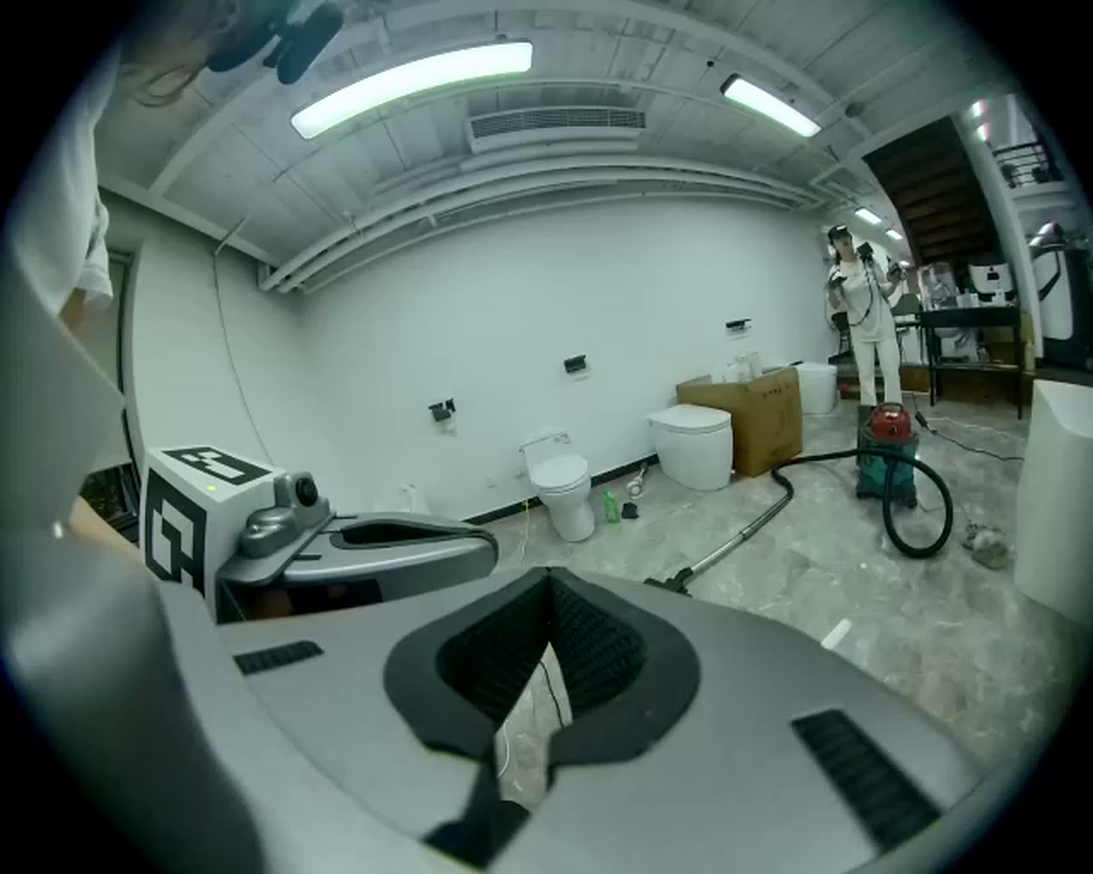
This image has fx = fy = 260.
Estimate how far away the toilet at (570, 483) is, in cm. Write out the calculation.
True size ≈ 30.8 cm
Endpoints: (539, 499), (588, 475)
Apparent size = sqrt((588 - 539)^2 + (499 - 475)^2) = 55 px
Depth = focal length * true size / apparent size = 260 * 30.8 / 55 = 145.6 cm
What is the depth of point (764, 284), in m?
2.194
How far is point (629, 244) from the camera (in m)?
1.973
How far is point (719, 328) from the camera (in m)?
2.199
